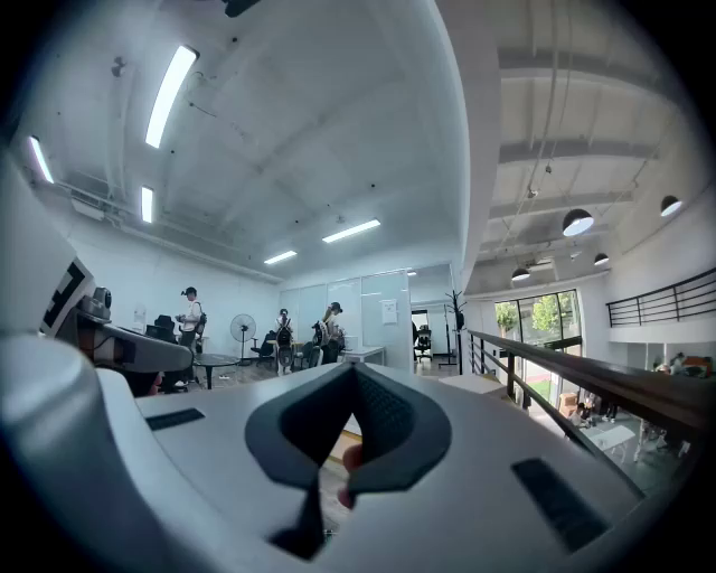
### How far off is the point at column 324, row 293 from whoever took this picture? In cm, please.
476.4 cm

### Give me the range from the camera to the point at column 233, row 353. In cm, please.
430.2 cm

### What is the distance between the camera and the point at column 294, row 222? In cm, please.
425.3 cm

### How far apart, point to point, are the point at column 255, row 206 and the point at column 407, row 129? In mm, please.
3619 mm

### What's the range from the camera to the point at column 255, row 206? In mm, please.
3564 mm

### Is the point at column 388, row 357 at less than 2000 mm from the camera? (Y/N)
N

